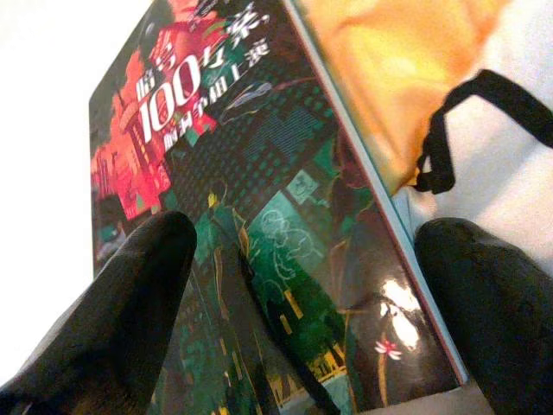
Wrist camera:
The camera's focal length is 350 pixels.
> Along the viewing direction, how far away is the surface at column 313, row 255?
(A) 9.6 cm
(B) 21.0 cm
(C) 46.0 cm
A
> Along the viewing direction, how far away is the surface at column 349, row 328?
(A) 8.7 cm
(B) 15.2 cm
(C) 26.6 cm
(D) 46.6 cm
A
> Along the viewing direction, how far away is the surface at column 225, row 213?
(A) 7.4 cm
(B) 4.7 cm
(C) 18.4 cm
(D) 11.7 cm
D
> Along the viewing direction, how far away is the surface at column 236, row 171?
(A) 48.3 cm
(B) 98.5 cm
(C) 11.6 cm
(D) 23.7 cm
C
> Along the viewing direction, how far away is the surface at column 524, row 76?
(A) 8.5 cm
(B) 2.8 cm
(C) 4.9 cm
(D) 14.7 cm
A
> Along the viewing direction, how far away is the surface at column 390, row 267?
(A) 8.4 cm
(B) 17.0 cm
A
